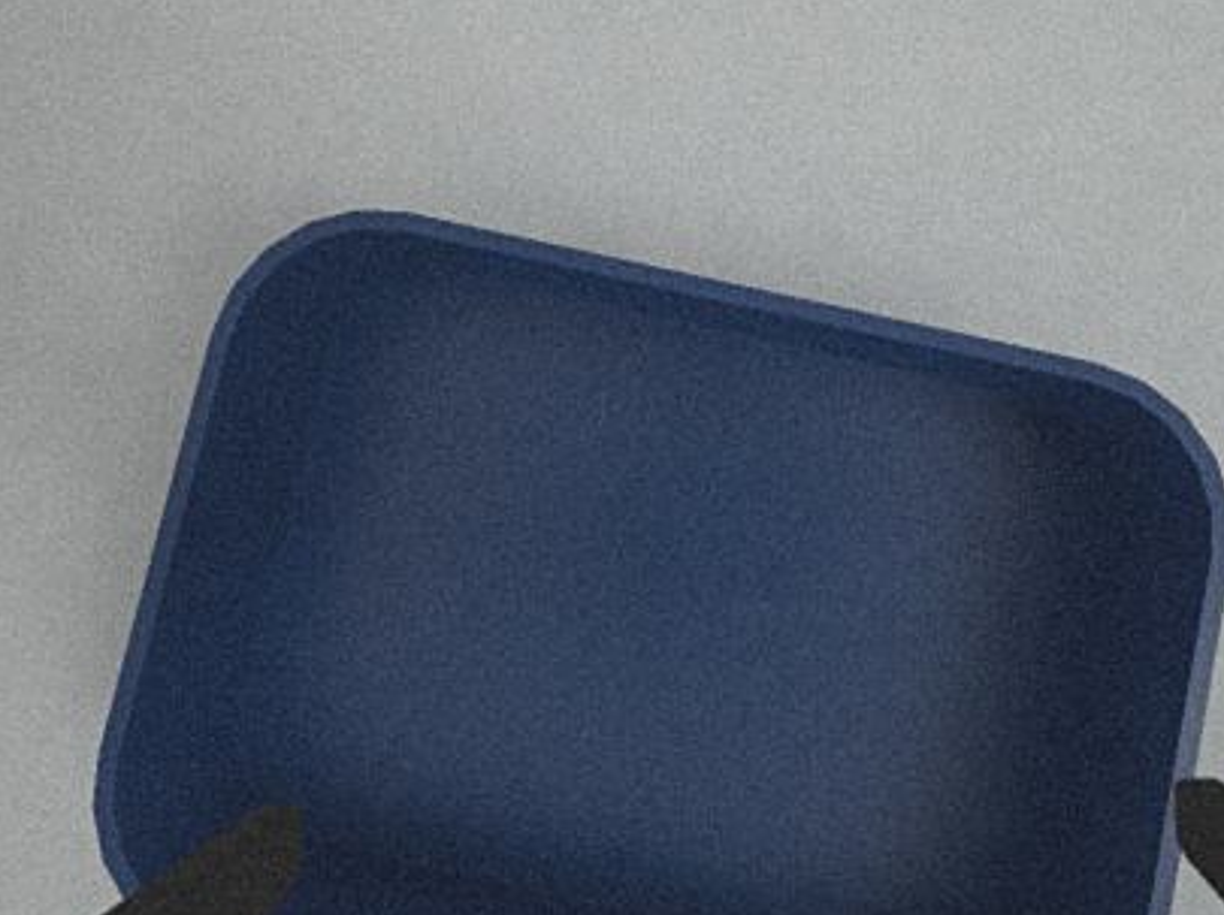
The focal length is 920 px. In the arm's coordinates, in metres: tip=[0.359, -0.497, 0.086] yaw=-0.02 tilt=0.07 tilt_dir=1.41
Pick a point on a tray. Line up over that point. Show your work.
Tray: pixel (678, 665)
Spot straight below the gripper: (723, 661)
Gap right in the image ≈ -0.009 m
Gap up in the image ≈ -0.001 m
Image right, in the arm's axes = (cos(yaw), sin(yaw)) = (cos(-0.02), sin(-0.02)) = (1.000, -0.020)
Image up, in the arm's axes = (-sin(yaw), cos(yaw)) = (0.020, 1.000)
Move = gap right · image right + gap up · image up = -0.009 · (1.000, -0.020) + (-0.001) · (0.020, 1.000) = (-0.009, -0.001) m
Goal = tip + move = (0.359, -0.497) + (-0.009, -0.001) = (0.350, -0.498) m
Distance to move = √((-0.009)² + (-0.001)²) = 0.009 m
Lined up already (within 0.02 m)? 0.009 < 0.02, so yes
